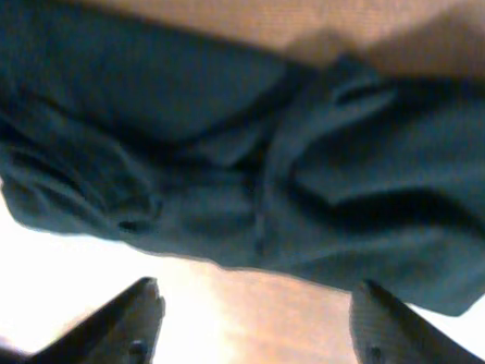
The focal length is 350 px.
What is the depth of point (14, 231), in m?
0.38
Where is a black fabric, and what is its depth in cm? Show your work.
Location: (170, 142)
Edges: (208, 258), (244, 47)
Size in pixels = sqrt((244 - 208)^2 + (258 - 47)^2) = 214 px
Actual size ≈ 15.8 cm
Distance = focal length * actual size / size in pixels = 350 * 15.8 / 214 = 25.8 cm
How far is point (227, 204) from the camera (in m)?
0.25
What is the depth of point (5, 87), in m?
0.27
